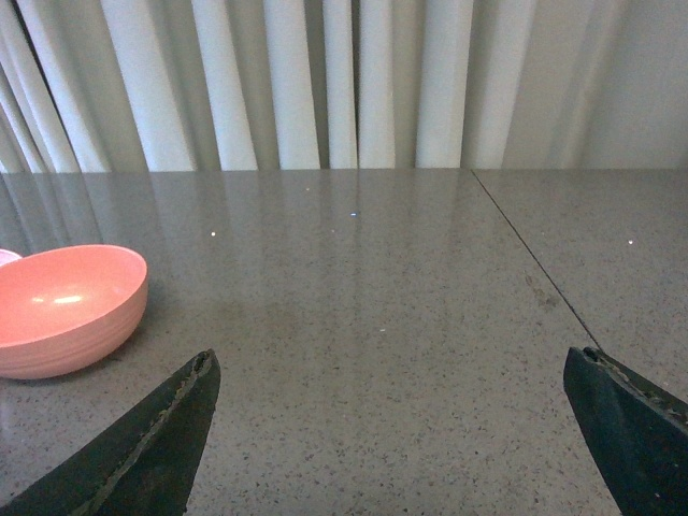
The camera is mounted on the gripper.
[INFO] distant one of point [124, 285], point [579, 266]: Point [579, 266].
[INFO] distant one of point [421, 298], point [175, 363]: Point [421, 298].
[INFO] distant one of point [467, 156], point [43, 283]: Point [467, 156].
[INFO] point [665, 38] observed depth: 24.5 in.
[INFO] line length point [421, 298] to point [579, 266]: 7.1 in.
